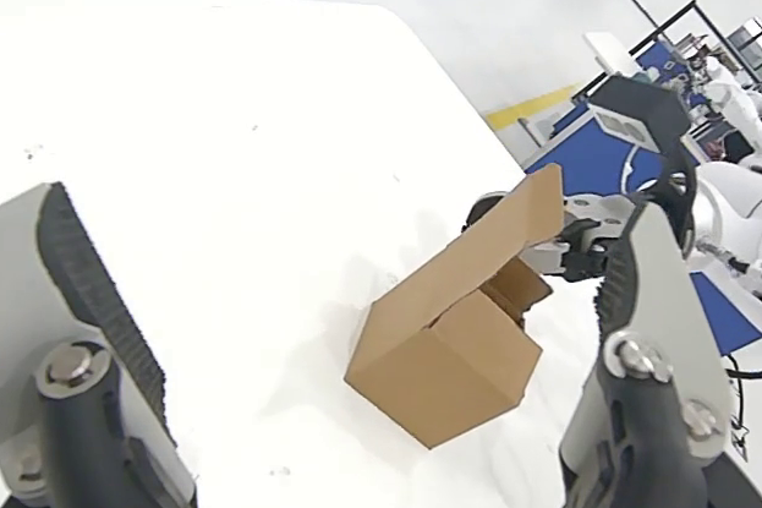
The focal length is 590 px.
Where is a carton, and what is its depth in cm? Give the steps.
Pixel: (443, 355)
Edges: (435, 255), (533, 374)
Span in pixels = sqrt((533 - 435)**2 + (374 - 255)**2) = 154 px
Real span ~ 9.7 cm
Depth = focal length * real span / span in pixels = 590 * 9.7 / 154 = 37.2 cm
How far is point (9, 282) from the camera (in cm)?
8.1
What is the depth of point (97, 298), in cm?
9.3
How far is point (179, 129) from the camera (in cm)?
40.7
